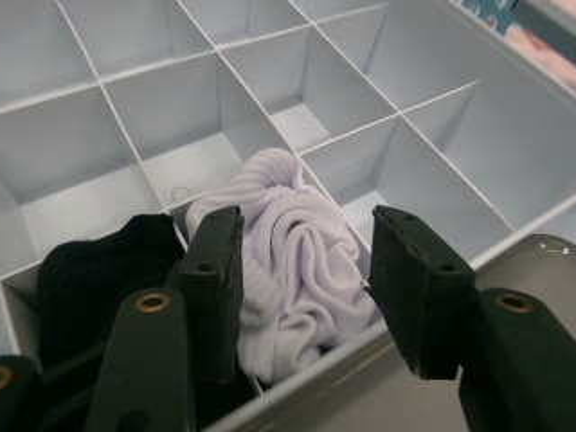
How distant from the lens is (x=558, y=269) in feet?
0.745

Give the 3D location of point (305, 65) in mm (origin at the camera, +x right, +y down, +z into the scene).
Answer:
(10, -94, 246)

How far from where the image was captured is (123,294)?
0.131 m

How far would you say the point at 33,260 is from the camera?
7.01 inches

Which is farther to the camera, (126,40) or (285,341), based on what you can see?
(126,40)

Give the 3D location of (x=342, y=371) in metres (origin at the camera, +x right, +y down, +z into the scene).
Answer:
(0.025, 0.072, 0.181)

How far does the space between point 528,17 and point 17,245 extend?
11.27 inches

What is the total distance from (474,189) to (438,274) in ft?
0.400

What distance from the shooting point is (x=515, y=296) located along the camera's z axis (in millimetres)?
71

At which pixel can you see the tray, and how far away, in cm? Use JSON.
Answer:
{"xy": [506, 135], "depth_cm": 21.6}

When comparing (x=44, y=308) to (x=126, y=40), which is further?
(x=126, y=40)

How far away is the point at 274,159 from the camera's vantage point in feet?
0.548

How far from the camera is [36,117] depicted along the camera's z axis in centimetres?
17.3

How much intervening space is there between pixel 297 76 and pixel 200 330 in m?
0.212

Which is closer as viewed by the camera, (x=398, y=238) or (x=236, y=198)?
(x=398, y=238)

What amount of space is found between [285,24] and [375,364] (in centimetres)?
20.5

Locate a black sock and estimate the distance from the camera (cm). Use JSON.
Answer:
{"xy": [105, 270], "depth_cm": 12.9}

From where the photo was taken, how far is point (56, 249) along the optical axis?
12.9 centimetres

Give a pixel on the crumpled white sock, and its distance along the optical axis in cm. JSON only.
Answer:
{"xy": [294, 247], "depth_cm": 13.8}

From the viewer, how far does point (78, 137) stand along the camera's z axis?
7.57 inches
